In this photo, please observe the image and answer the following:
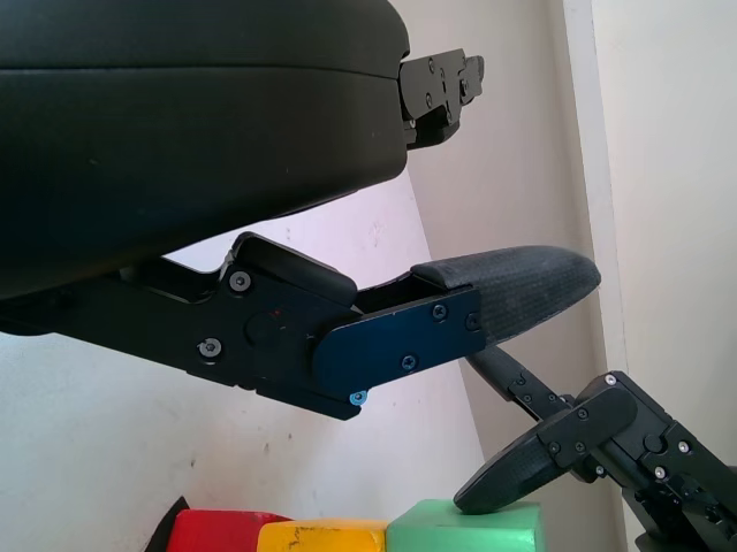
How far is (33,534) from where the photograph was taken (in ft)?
0.472

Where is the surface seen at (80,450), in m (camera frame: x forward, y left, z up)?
(0.163, 0.105, -0.065)

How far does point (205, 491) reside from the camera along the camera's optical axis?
21.5 centimetres

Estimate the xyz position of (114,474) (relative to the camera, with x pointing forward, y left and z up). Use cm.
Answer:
(17.3, 9.8, -7.9)

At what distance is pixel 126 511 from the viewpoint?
0.174 meters

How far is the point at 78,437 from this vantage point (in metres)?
0.163

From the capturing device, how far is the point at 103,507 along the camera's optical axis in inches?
6.54

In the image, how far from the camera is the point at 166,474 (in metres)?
0.195

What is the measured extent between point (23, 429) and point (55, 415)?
0.011 meters

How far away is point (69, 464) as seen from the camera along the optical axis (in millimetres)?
159

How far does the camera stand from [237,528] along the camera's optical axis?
0.183m

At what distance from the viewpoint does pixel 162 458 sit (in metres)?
0.195

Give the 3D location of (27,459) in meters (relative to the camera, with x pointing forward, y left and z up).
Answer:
(0.147, 0.111, -0.062)
